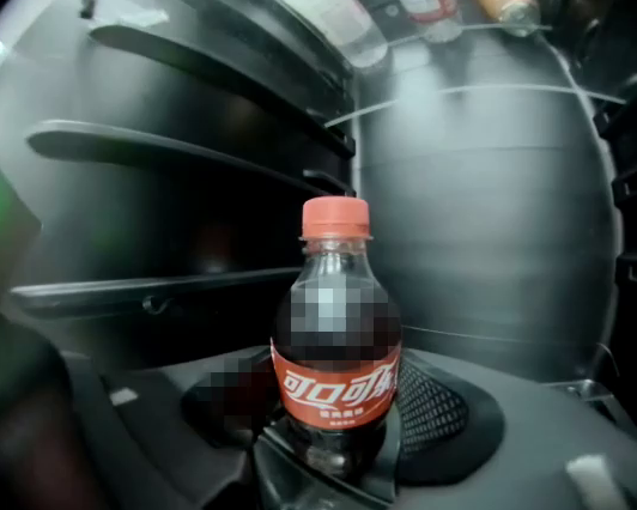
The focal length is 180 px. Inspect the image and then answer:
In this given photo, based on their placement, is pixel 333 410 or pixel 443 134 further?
pixel 443 134

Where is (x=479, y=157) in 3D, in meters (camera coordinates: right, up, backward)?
(0.149, 0.096, -0.122)

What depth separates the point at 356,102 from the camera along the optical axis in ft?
0.647

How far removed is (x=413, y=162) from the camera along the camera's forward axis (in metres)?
0.162

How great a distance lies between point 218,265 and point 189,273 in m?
0.017

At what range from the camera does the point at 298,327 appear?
66 millimetres

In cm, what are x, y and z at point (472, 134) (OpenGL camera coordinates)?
(14.8, 12.3, -12.4)

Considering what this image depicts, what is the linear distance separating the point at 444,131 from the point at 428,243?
121 mm

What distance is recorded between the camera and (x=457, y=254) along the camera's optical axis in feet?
0.464

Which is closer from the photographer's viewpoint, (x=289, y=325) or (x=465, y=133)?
(x=289, y=325)

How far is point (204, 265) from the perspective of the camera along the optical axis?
0.096m

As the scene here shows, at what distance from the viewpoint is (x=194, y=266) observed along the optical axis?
0.093 metres

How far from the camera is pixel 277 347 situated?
0.071 metres

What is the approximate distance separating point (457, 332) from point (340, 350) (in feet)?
0.519

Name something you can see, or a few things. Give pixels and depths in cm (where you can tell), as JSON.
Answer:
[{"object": "small clear plastic soda bottle", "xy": [337, 356]}, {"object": "ribbed shelf rails", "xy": [163, 152]}, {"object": "black fridge", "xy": [486, 200], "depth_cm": 12.2}]

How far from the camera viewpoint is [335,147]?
0.178m

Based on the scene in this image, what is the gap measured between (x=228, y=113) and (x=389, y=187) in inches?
6.30
